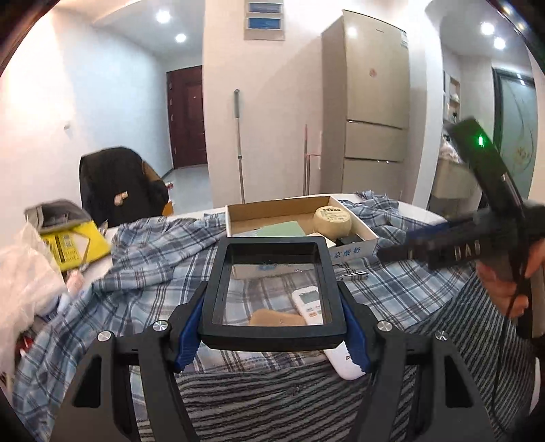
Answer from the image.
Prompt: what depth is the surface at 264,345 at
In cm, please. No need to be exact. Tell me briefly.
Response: The surface at 264,345 sits about 9 centimeters away.

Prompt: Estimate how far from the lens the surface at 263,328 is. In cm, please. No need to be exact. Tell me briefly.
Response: That's 8 centimeters.

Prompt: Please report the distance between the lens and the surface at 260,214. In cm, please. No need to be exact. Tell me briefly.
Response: Roughly 45 centimeters.

